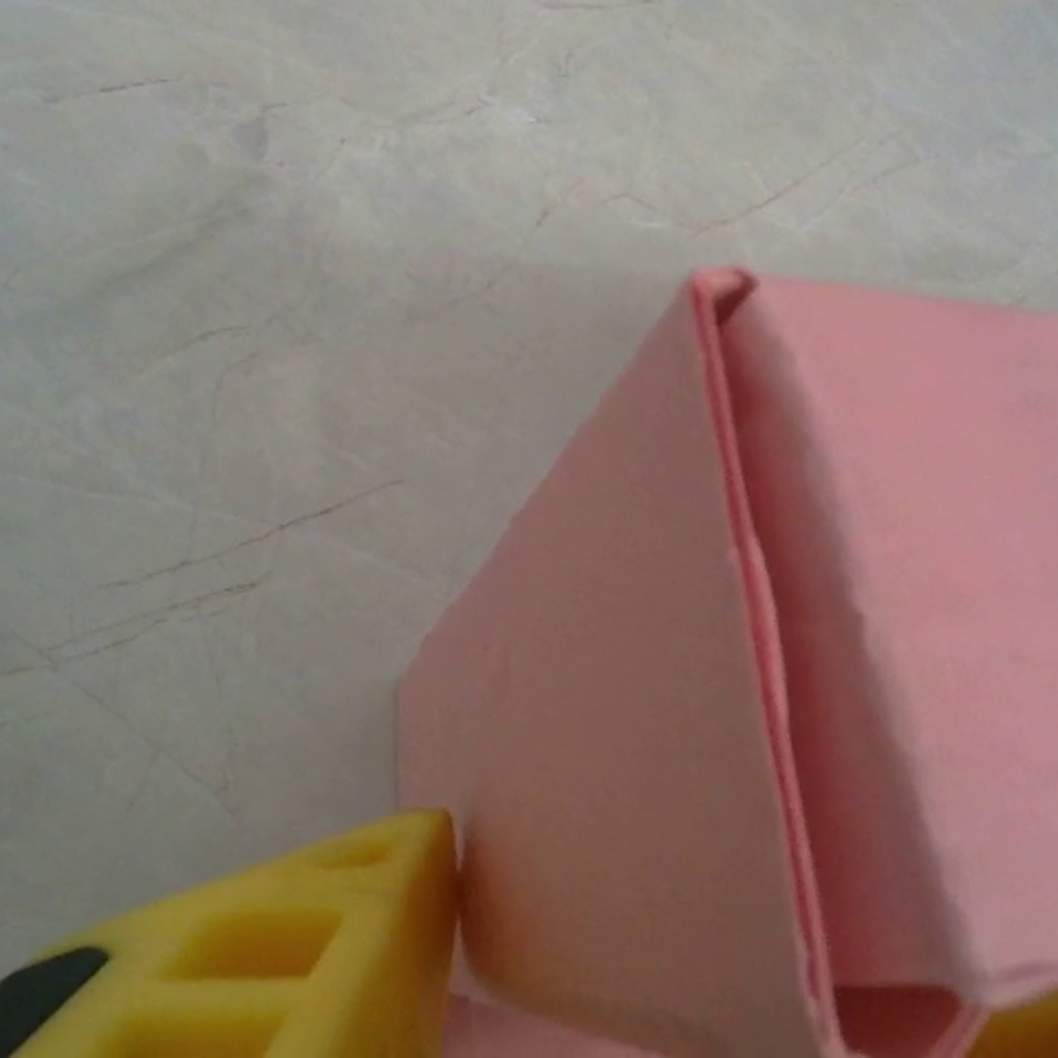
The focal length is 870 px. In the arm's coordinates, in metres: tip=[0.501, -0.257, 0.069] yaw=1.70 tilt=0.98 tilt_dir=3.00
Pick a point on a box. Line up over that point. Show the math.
Box: at (999, 662)
Where the gripper would land: (596, 859)
Offset right in the picture ≈ 0.005 m
Offset up in the picture ≈ 0.005 m
Picture right, in the arm's axes = (cos(yaw), sin(yaw)) = (cos(1.70), sin(1.70)) = (-0.129, 0.992)
Picture up, in the arm's axes = (-sin(yaw), cos(yaw)) = (-0.992, -0.129)
Move = offset right × picture right + offset up × picture up = 0.005 × (-0.129, 0.992) + 0.005 × (-0.992, -0.129) = (-0.006, 0.004) m
New position = tip + move = (0.501, -0.257) + (-0.006, 0.004) = (0.495, -0.253) m
Distance to move = √((-0.006)² + 0.004²) = 0.007 m
Already lined up (within 0.02 m)? 0.007 < 0.02, so yes
